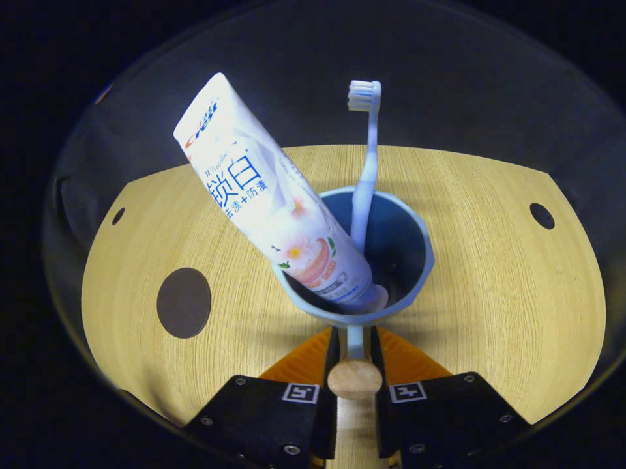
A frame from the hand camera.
(1) Estimate the real-world distance between the tabletop @ 506,280 and the dark coaster @ 184,303.
Solution: 0.328 m
(2) Which of the spot at pixel 507,198 or the tabletop @ 506,280 is the shorter distance from the camera?
Solution: The tabletop @ 506,280
(3) how much further back is the dark coaster @ 184,303 compared to the spot at pixel 426,293
Solution: 0.026 m
(4) Is the spot at pixel 305,325 in front of the spot at pixel 218,263, as seen from the camera?
Solution: Yes
